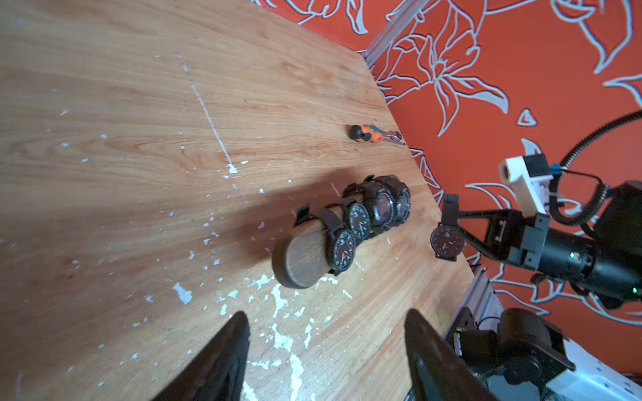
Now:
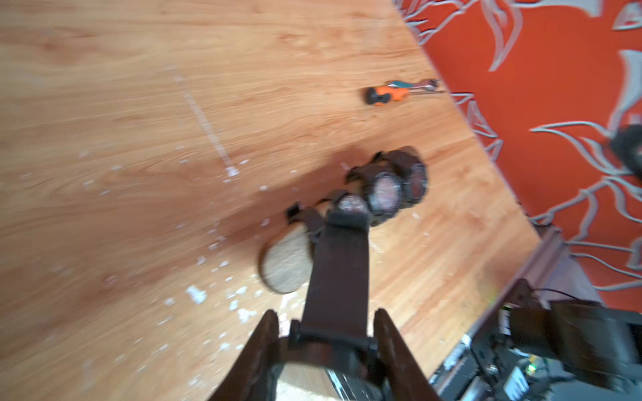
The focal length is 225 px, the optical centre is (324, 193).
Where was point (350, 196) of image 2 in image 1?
[357, 204]
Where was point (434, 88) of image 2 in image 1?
[399, 139]
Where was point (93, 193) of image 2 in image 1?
[69, 158]
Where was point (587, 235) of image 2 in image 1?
[503, 275]
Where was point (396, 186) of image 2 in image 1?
[391, 204]
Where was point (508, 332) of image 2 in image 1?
[460, 353]
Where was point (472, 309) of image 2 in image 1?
hidden
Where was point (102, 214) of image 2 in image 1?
[76, 184]
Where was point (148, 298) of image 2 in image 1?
[122, 293]
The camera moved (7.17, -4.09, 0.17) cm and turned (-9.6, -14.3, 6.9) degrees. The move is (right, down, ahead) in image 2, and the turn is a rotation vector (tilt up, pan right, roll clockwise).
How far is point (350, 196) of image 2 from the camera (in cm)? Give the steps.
In image 1: (357, 204)
Lens distortion: small
With the camera's turn undone = (357, 204) rotated by (9.6, 14.3, -6.9) degrees = (417, 157)
Parallax in x = 417 − 350 = 67 px
Pixels from centre = 417 − 324 = 93 px
Depth = (focal length × move right − pixels from centre × move ahead) / parallax = (225 × 7.17 − 93 × 0.17) / 67 = (1613.25 − 15.81) / 67 = 1597.44 / 67 = 23.8 cm
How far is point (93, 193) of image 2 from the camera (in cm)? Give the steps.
In image 1: (69, 158)
Lens distortion: small
With the camera's turn undone = (69, 158) rotated by (9.6, 14.3, -6.9) degrees = (162, 152)
Parallax in x = 162 − 93 = 69 px
Pixels from centre = 162 − 324 = -162 px
Depth = (focal length × move right − pixels from centre × move ahead) / parallax = (225 × 7.17 − (-162) × 0.17) / 69 = (1613.25 − (-27.54)) / 69 = 1640.79 / 69 = 23.8 cm
